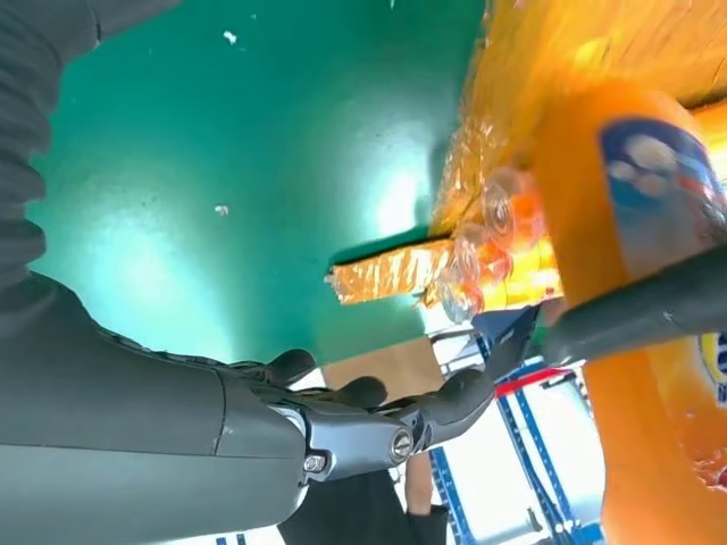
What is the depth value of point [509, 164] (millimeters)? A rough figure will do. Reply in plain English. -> The range from the camera to point [509, 164] is 357 mm.
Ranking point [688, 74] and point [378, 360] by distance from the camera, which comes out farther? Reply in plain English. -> From the camera's viewpoint, the farther of point [688, 74] and point [378, 360] is point [378, 360].
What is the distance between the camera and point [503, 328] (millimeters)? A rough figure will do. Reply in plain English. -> Along the camera's viewing axis, point [503, 328] is 742 mm out.
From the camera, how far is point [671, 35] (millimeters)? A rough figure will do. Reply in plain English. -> The range from the camera to point [671, 35] is 274 mm.
